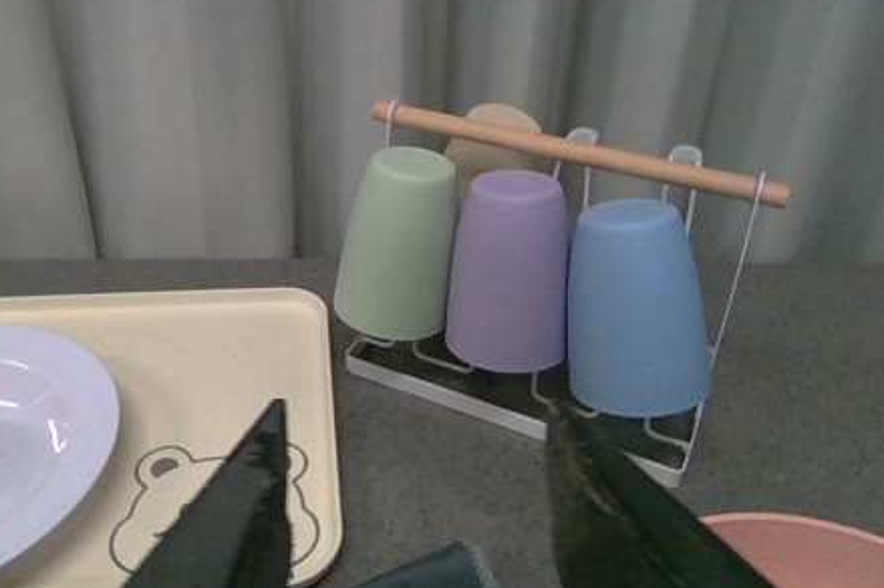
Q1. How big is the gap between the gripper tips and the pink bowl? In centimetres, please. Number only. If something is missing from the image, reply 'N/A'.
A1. 32.2

